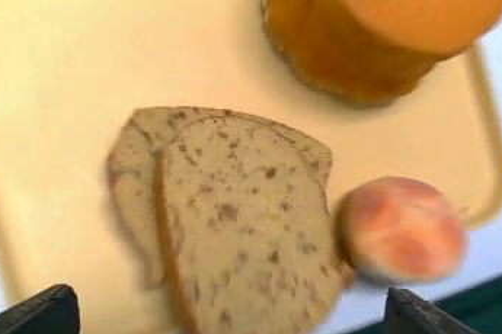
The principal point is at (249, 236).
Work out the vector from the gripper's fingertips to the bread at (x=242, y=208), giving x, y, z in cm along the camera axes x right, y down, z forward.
(0.2, -2.9, 10.8)

